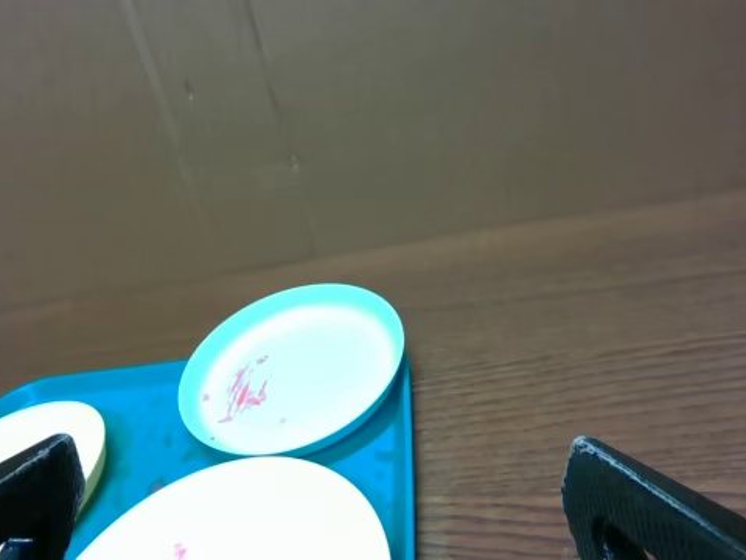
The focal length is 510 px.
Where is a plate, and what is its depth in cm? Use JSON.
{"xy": [291, 367], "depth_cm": 41.7}
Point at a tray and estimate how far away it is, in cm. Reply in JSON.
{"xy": [157, 453], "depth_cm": 38.2}
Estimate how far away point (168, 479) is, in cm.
35.4
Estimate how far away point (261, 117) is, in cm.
58.5
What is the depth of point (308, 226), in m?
0.635
